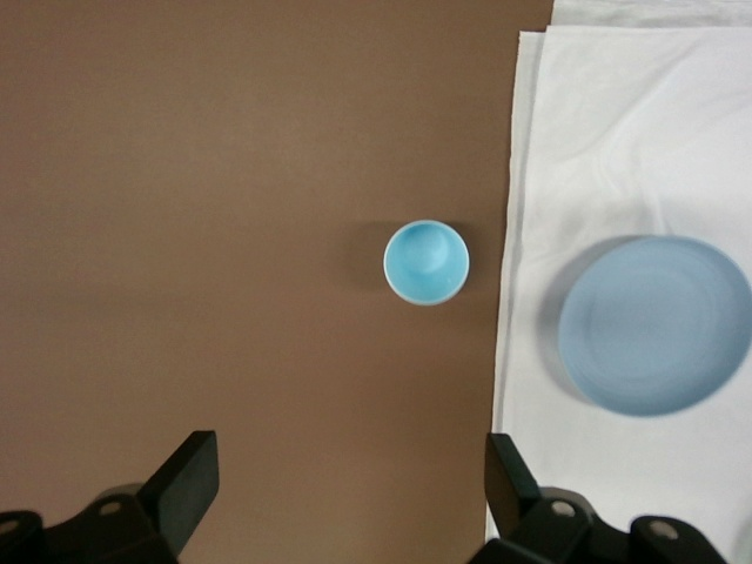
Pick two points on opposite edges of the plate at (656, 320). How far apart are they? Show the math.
Real span ≈ 19.3 cm
Edge pixels: (655, 237), (655, 414)
Span in the image = 414 - 237 = 177 px
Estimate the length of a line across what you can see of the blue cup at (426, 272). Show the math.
Real span ≈ 8.4 cm
Edge pixels: (426, 220), (426, 304)
Span in the image = 304 - 220 = 84 px
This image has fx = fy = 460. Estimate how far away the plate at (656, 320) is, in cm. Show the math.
Depth = focal length * real span / span in the image = 460 * 19.3 / 177 = 50.2 cm
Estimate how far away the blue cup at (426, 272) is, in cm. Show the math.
Depth = focal length * real span / span in the image = 460 * 8.4 / 84 = 46.0 cm
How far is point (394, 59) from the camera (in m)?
0.449
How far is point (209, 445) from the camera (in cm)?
14.4
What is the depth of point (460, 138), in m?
0.462
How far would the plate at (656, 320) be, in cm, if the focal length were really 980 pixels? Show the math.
Depth = focal length * real span / span in the image = 980 * 19.3 / 177 = 106.9 cm
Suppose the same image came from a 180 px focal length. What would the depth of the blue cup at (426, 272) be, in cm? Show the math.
Depth = focal length * real span / span in the image = 180 * 8.4 / 84 = 18.0 cm
